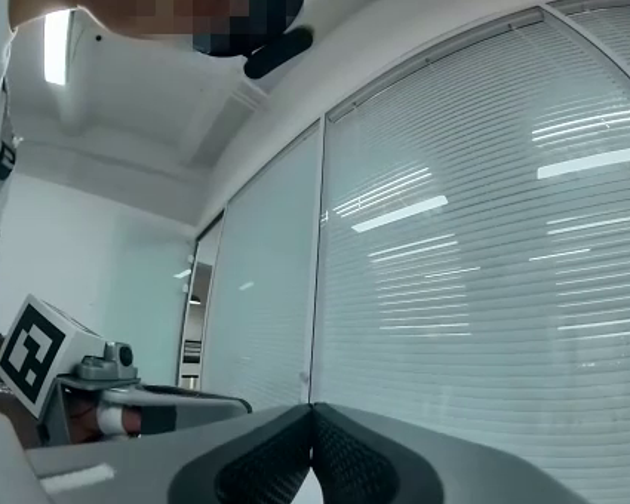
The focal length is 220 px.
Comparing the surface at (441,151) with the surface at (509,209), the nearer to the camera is the surface at (509,209).
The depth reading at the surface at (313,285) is 86 cm.
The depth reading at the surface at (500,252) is 45 cm.
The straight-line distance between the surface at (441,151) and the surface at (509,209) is 30 cm.
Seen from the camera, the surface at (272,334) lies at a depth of 97 cm.
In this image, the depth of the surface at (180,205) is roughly 284 cm.
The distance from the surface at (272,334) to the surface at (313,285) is 33 cm.
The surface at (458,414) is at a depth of 37 cm.
